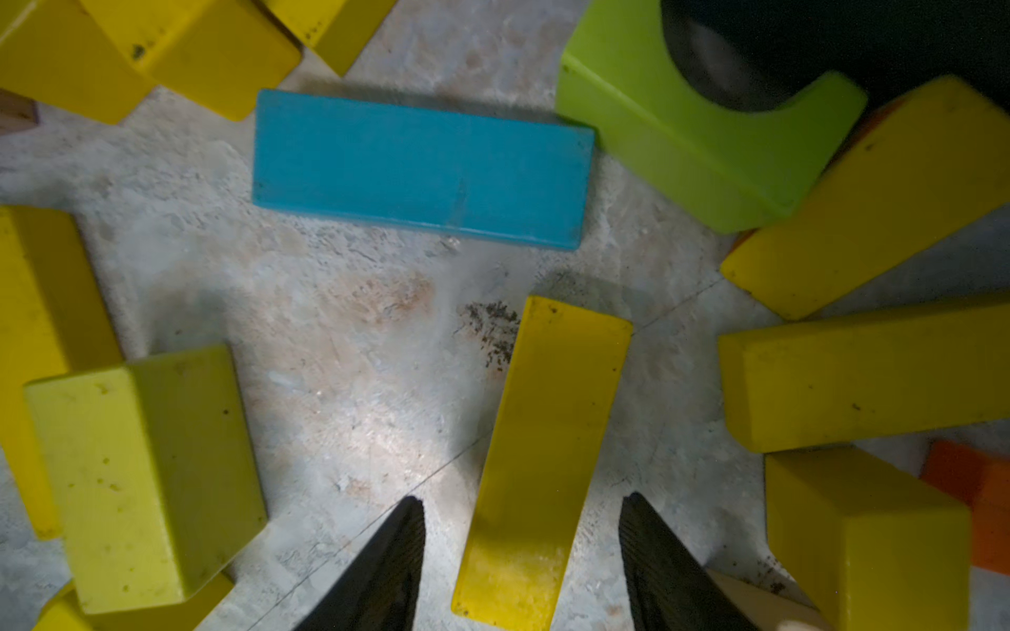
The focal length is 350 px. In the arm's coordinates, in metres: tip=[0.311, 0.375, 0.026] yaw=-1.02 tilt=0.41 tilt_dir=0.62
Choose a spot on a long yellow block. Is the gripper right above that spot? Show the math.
Long yellow block: at (573, 343)
Going straight down, the gripper lands at: (512, 509)
Gap right in the image ≈ 0.016 m
Gap up in the image ≈ 0.043 m
Image right, in the arm's axes = (cos(yaw), sin(yaw)) = (cos(-1.02), sin(-1.02)) = (0.523, -0.852)
Image up, in the arm's axes = (-sin(yaw), cos(yaw)) = (0.852, 0.523)
Move = gap right · image right + gap up · image up = 0.016 · (0.523, -0.852) + 0.043 · (0.852, 0.523) = (0.045, 0.009) m
Target = tip + move = (0.311, 0.375) + (0.045, 0.009) = (0.356, 0.384) m
Distance to move = √(0.045² + 0.009²) = 0.046 m
Lined up (within 0.02 m)? 0.046 ≥ 0.02, so no
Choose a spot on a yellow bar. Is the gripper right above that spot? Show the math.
Yellow bar: at (920, 176)
Going straight down, the gripper lands at: (512, 509)
Gap right in the image ≈ 0.088 m
Gap up in the image ≈ 0.080 m
Image right, in the arm's axes = (cos(yaw), sin(yaw)) = (cos(-1.02), sin(-1.02)) = (0.523, -0.852)
Image up, in the arm's axes = (-sin(yaw), cos(yaw)) = (0.852, 0.523)
Move = gap right · image right + gap up · image up = 0.088 · (0.523, -0.852) + 0.080 · (0.852, 0.523) = (0.114, -0.033) m
Target = tip + move = (0.311, 0.375) + (0.114, -0.033) = (0.425, 0.342) m
Distance to move = √(0.114² + (-0.033)²) = 0.119 m
Lined up (within 0.02 m)? 0.119 ≥ 0.02, so no
